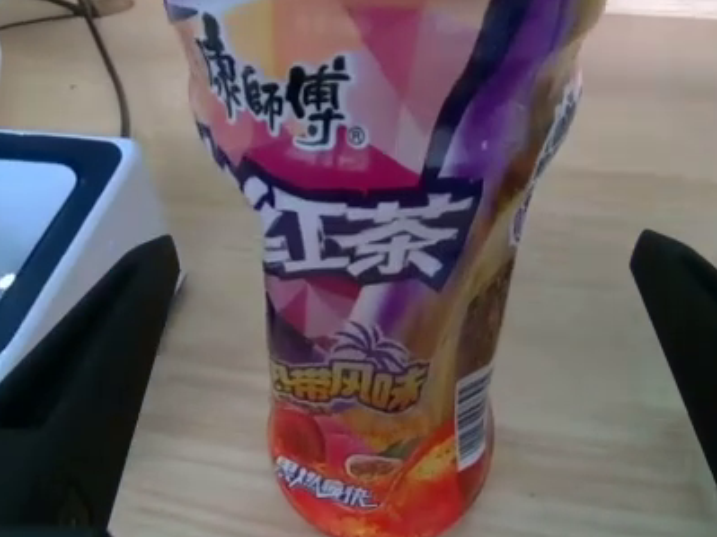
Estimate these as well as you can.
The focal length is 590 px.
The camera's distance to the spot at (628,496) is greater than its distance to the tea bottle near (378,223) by 96 mm.
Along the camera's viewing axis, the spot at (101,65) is 397 mm out.
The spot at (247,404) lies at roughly 204 mm from the camera.
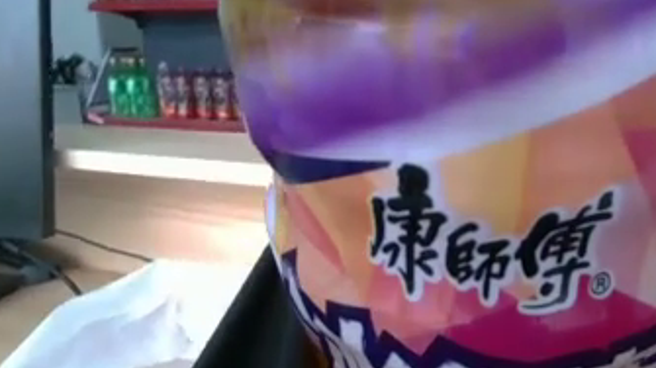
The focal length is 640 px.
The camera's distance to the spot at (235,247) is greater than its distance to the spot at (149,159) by 95 mm.
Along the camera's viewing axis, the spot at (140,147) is 661 mm out.
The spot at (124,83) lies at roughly 2159 mm from the camera.
